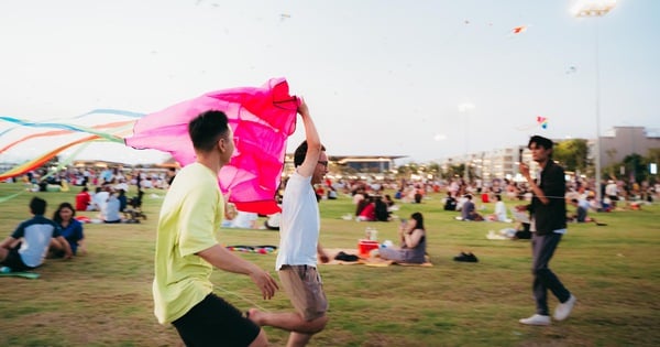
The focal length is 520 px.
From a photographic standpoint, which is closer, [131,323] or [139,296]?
[131,323]

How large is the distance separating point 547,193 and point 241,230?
465 inches

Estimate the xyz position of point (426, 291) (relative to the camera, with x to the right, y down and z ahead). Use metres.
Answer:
(1.55, 1.90, 8.31)

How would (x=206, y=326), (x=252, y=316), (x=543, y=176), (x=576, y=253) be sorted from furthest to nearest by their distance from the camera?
(x=576, y=253) → (x=543, y=176) → (x=252, y=316) → (x=206, y=326)

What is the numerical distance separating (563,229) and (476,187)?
45.3m

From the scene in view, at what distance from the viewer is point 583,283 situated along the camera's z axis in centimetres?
903

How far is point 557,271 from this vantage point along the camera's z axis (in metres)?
10.3

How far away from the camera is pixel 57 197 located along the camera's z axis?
88.7 feet

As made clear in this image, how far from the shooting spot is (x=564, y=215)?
615 cm

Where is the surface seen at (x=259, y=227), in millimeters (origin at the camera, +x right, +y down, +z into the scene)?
(-2377, 1806, 17281)

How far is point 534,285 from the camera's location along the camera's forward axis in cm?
627

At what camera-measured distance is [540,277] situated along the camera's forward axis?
6.17m

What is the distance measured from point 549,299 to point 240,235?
9.71 meters

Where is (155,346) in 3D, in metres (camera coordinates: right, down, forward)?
(-1.78, 1.76, 5.25)

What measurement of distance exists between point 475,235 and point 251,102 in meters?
13.7

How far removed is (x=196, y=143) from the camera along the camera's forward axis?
2.92 meters

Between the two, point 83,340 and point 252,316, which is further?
point 83,340

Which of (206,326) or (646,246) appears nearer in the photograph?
(206,326)

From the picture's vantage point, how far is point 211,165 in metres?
2.91

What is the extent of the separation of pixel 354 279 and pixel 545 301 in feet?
11.9

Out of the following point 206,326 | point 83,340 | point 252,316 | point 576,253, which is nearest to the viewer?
point 206,326

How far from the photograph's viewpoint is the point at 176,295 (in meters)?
2.72

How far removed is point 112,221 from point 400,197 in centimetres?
2306
